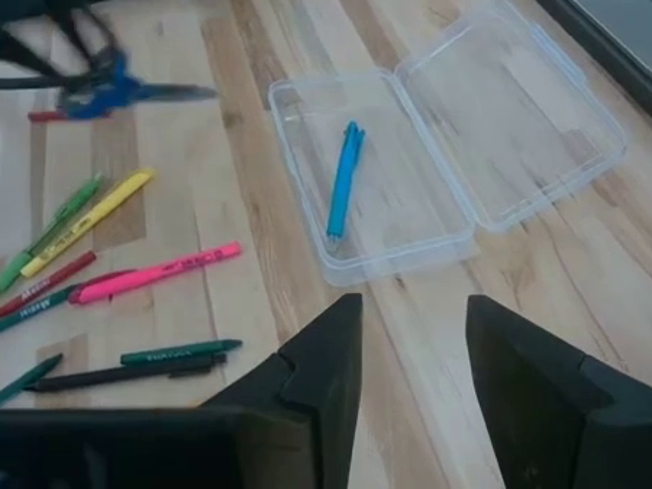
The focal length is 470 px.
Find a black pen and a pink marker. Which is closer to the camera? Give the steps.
Black pen: pixel (177, 367), depth ≈ 34.0 cm
Pink marker: pixel (129, 279), depth ≈ 37.8 cm
Depths: 34.0 < 37.8
Closer to the camera: black pen
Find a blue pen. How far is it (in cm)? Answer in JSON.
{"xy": [355, 134], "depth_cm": 45.0}
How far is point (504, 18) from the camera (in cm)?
56.6
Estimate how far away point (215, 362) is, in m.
0.345
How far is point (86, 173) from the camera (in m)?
0.452
